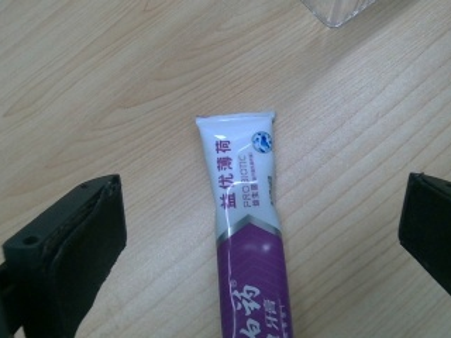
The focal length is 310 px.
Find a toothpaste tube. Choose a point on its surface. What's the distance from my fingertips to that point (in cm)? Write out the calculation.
Where the fingertips would meet: pixel (254, 189), depth ~ 11.4 cm
Toothpaste tube: pixel (237, 133), depth ~ 17.2 cm
Forward = object depth - fingertip depth = 17.2 - 11.4 = 5.8 cm
Right of the fingertips ~ -0.5 cm
Down from the fingertips ~ -2.8 cm
Total distance = sqrt(forward**2 + right**2 + down**2) = sqrt(5.8**2 + (-0.5)**2 + (-2.8)**2) = 6.5 cm
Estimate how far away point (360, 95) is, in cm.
18.0
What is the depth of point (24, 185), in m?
0.204
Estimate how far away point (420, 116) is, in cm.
17.2
